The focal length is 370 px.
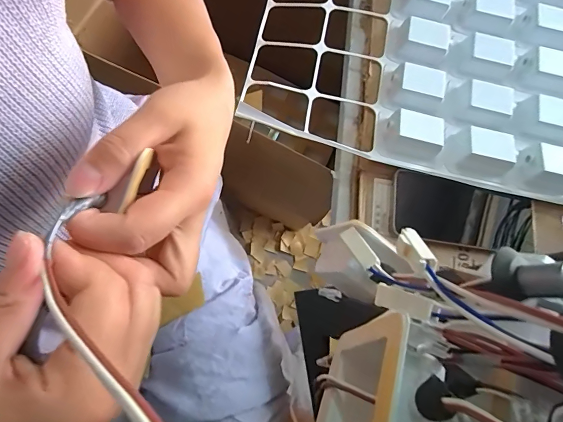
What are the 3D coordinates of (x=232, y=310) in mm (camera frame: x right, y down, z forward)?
(-53, 104, 402)

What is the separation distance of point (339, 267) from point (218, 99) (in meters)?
0.134

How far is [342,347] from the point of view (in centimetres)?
22.4

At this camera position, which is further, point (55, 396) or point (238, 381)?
point (238, 381)

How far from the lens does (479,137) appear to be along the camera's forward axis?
1.410ft

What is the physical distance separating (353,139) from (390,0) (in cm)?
21.0

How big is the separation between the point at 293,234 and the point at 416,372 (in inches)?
33.91

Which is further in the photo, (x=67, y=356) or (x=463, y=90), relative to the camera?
(x=463, y=90)

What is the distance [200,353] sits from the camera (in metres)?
0.374

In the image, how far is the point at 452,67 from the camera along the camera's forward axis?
1.551 feet

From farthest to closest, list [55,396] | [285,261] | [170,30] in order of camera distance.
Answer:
[285,261] → [170,30] → [55,396]

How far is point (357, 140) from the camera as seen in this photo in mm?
458

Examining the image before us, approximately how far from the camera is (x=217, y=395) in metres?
0.368

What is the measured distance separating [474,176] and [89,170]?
1.366 ft

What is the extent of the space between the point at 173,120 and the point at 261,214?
82.4cm

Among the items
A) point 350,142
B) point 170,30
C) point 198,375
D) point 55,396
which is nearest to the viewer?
point 55,396

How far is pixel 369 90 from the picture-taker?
18.42 inches

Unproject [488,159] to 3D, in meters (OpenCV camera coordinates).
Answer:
(0.230, -0.059, 0.429)

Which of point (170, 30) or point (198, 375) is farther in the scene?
point (198, 375)

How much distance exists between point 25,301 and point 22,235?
2.7 cm

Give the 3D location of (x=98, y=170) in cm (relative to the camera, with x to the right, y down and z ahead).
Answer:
(-9.0, -2.0, 17.7)

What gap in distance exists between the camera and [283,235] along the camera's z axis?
103.4 cm

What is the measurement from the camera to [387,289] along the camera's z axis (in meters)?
0.203
